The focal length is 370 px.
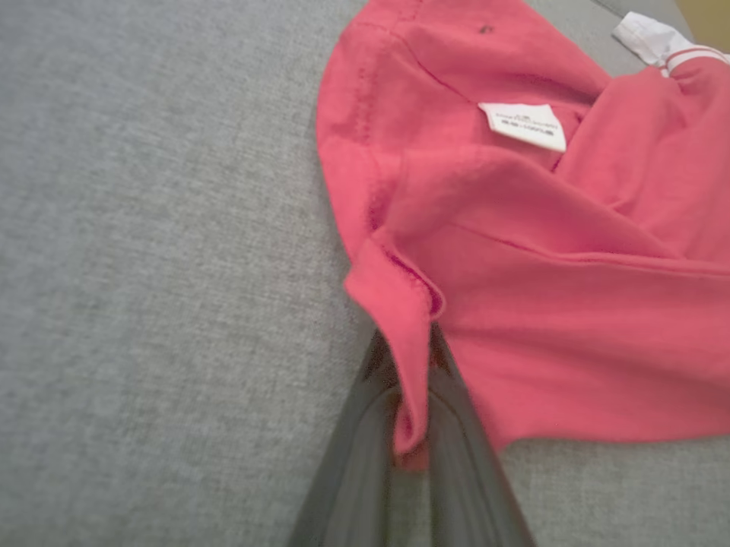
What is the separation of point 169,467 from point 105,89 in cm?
9.7

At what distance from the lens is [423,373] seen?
0.07 metres

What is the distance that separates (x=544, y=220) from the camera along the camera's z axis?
0.339ft

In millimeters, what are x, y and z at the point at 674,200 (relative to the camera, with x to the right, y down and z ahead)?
(116, -28, 127)

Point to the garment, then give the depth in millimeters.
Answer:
[604,304], 105 millimeters

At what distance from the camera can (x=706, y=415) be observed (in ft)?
0.35

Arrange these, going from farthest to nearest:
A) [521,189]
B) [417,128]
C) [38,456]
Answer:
[417,128] → [521,189] → [38,456]

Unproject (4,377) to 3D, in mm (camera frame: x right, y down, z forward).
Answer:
(-70, 20, 75)

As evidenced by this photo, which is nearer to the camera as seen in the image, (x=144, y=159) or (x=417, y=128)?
(x=144, y=159)

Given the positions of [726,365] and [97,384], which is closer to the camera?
[97,384]

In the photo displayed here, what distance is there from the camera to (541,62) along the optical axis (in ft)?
0.44

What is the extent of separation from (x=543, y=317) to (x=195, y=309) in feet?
0.30

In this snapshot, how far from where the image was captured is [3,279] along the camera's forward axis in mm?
82

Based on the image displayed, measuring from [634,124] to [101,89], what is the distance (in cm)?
17.7

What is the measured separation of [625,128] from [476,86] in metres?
0.06

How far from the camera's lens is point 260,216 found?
0.10m

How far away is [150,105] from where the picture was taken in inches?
4.17

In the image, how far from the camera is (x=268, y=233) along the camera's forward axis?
99 millimetres
